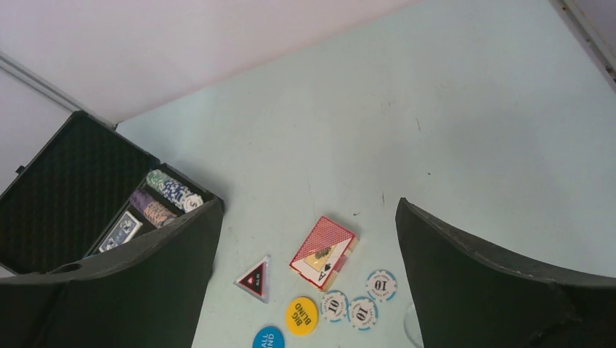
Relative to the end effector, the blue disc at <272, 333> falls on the left.
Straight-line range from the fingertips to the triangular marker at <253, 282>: 38.5 cm.
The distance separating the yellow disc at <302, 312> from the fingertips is 33.9 cm.
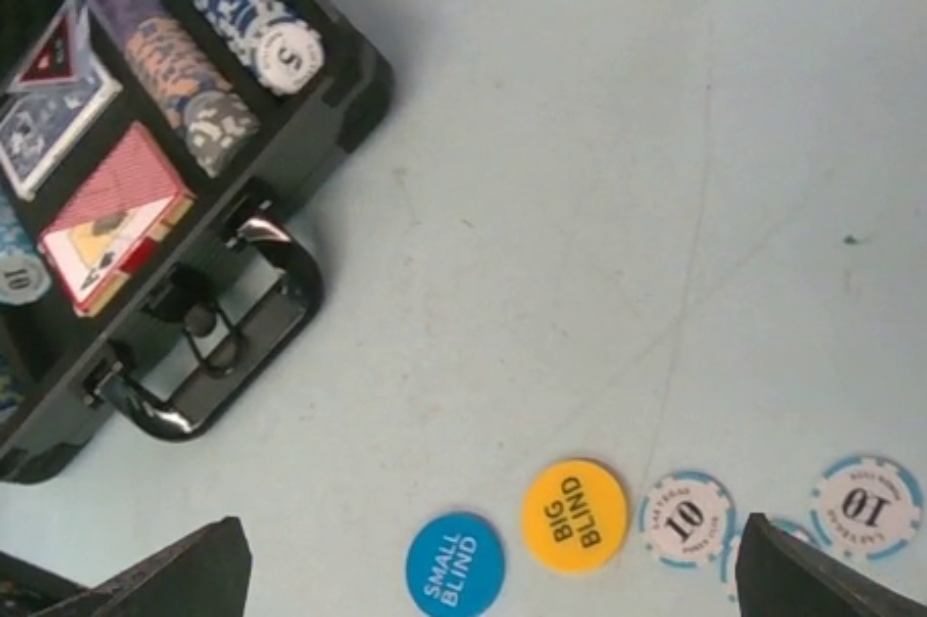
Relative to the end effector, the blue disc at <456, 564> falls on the left.
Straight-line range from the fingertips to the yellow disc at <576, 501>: 24.5 cm.
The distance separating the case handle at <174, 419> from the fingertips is 38.1 cm.
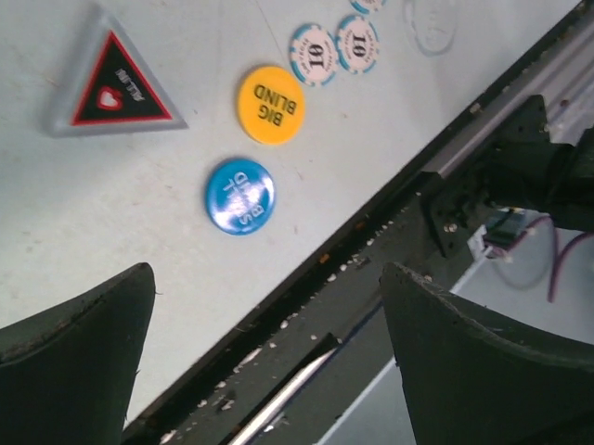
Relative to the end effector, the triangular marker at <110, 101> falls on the left.
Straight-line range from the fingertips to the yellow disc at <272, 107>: 14.7 cm.
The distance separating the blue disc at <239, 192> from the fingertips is 11.9 cm.
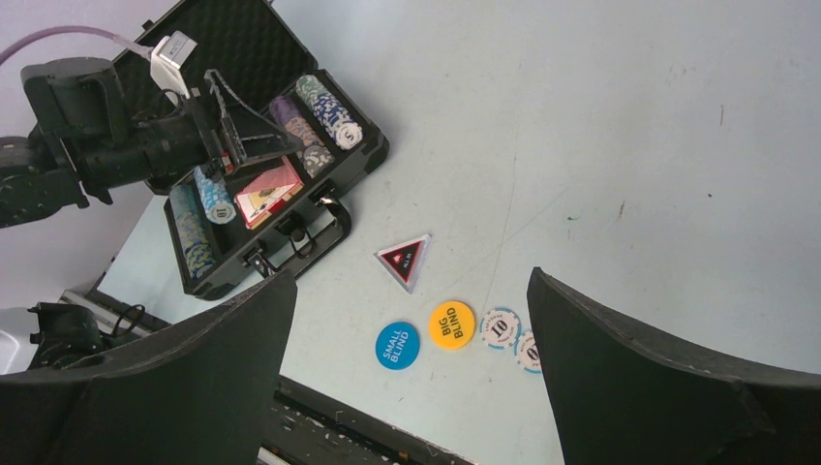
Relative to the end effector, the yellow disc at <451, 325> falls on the right.
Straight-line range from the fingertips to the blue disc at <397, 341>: 31.4 cm.
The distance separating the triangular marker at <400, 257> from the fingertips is 34.5 cm.
